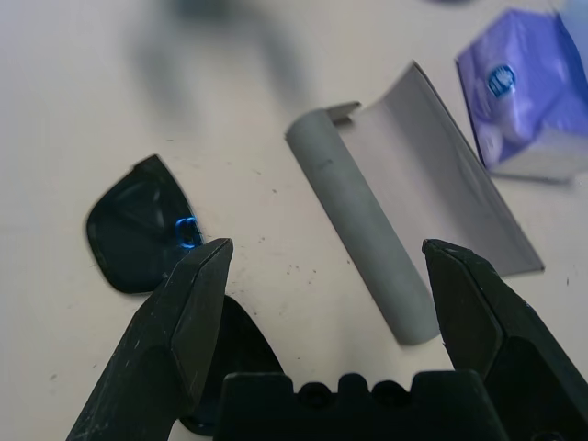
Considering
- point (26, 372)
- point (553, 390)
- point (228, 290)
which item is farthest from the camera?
point (228, 290)

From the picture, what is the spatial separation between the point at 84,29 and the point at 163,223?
0.128m

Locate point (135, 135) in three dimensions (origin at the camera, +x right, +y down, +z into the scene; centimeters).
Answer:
(-8.7, -4.7, 20.0)

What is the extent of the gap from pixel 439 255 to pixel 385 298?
106 millimetres

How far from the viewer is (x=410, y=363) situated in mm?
220

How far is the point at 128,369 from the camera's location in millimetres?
67

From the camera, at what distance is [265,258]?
0.206m

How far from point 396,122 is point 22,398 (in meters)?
0.262

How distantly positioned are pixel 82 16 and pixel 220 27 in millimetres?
84

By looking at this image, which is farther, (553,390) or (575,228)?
(575,228)

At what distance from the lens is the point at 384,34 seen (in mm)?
307

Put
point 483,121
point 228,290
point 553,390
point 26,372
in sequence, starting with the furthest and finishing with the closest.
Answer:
point 483,121 → point 228,290 → point 26,372 → point 553,390

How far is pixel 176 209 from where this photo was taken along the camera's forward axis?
18.8 centimetres

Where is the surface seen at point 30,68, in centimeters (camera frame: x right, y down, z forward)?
(-13.9, -8.1, 18.9)

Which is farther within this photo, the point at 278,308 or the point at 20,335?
the point at 278,308

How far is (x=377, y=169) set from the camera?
25.4 cm

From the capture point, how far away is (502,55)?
28.1 centimetres

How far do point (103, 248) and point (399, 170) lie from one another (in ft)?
0.649

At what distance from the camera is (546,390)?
0.226 feet

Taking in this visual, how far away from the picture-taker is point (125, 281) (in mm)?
174

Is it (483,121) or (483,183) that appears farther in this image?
(483,121)

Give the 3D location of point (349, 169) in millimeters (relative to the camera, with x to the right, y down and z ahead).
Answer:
(35, -30, 217)

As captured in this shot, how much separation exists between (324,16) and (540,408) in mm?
295
